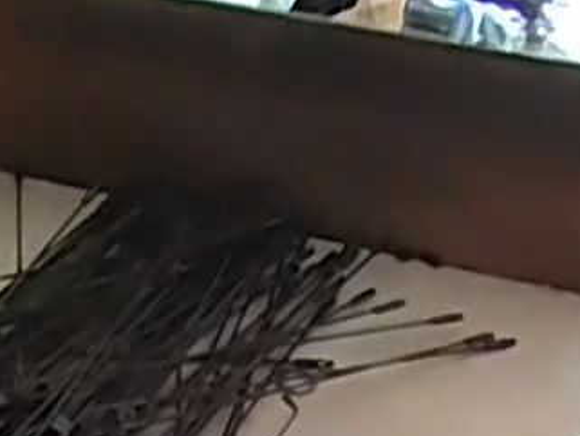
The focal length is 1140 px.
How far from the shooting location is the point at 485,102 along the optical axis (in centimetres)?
55.6

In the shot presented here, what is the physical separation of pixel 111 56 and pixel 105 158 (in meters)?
0.06

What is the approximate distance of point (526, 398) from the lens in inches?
19.56

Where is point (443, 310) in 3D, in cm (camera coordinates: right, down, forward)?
(7.0, 4.2, 52.5)

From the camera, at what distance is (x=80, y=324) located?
47.9cm

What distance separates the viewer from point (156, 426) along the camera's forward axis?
435 mm

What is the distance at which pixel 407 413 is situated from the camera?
0.47m

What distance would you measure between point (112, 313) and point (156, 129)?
0.13 meters

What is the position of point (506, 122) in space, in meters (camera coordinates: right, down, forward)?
(0.105, -0.046, 0.567)

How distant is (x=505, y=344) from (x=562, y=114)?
0.380 feet

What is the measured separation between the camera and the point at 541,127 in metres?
0.57

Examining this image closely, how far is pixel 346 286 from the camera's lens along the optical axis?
0.54 meters

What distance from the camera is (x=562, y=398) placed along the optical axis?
1.658ft

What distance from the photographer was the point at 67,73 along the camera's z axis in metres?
0.57

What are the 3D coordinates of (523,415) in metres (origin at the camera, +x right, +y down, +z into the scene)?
(0.099, 0.084, 0.490)

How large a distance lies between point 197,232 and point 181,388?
5.36 inches

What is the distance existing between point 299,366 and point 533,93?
6.70 inches

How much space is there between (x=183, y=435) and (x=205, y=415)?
0.01 metres
